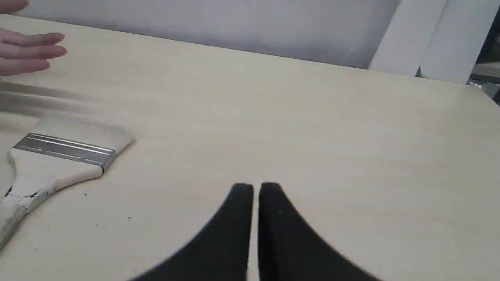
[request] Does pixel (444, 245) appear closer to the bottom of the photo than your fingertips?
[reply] Yes.
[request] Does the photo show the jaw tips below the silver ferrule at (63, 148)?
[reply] Yes.
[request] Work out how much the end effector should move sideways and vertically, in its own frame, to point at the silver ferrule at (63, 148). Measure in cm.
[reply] Left 19.7 cm and down 8.1 cm.
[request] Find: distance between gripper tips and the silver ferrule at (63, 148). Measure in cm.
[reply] 31.2 cm.
